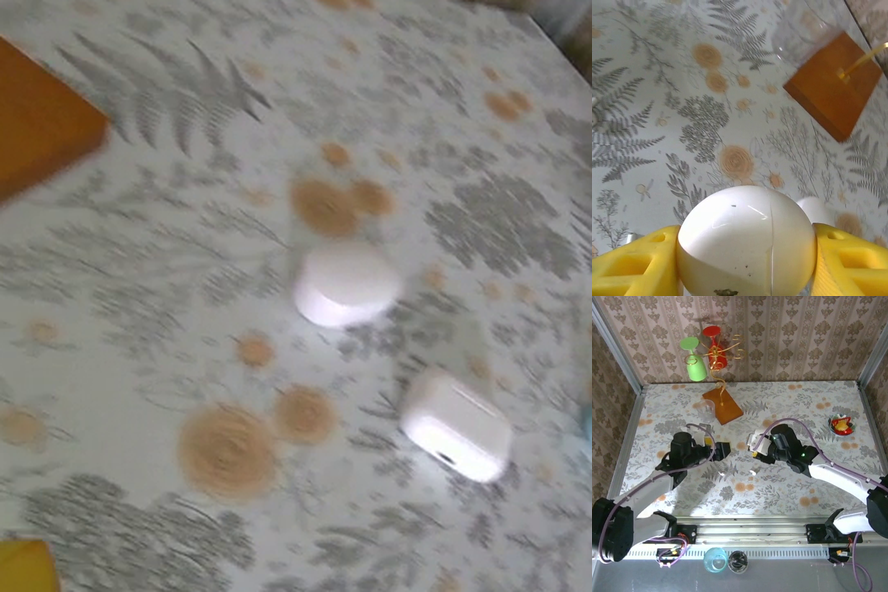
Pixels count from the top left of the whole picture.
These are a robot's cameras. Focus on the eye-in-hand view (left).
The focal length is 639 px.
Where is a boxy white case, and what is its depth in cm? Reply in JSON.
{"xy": [455, 424], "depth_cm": 30.3}
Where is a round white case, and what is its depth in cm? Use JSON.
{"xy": [349, 283], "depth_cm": 31.7}
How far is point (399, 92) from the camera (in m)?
0.51
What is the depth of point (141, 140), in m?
0.34
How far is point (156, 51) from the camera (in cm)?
39.0
